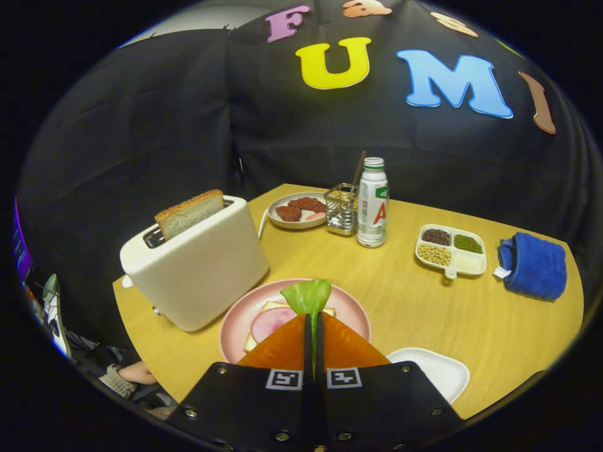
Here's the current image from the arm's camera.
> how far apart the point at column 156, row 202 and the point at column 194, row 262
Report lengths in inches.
29.0 in
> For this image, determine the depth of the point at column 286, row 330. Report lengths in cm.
11.1 cm
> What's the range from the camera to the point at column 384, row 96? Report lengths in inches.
20.1 in
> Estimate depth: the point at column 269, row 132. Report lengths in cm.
83.5 cm
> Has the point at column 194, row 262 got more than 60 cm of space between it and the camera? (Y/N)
N
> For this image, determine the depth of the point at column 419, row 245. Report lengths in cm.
38.5 cm
